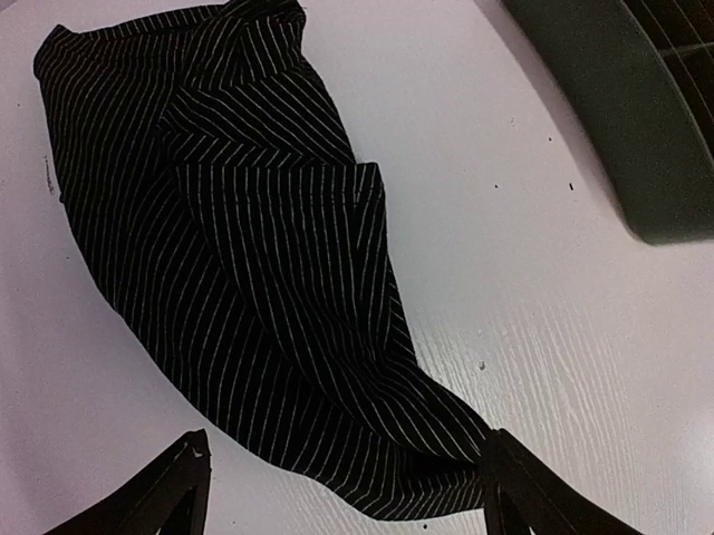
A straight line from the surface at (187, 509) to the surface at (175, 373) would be 8.4 centimeters long.
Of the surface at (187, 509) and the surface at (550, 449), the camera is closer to the surface at (187, 509).
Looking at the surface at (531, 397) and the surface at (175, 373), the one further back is the surface at (531, 397).
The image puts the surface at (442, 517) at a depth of 17.2 centimeters.
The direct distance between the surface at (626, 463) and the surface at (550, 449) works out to 7.8 centimeters.
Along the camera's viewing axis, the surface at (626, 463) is 18.6 centimeters out.
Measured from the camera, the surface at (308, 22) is 19.7 centimeters away.
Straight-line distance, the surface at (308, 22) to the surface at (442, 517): 29.5 centimeters.
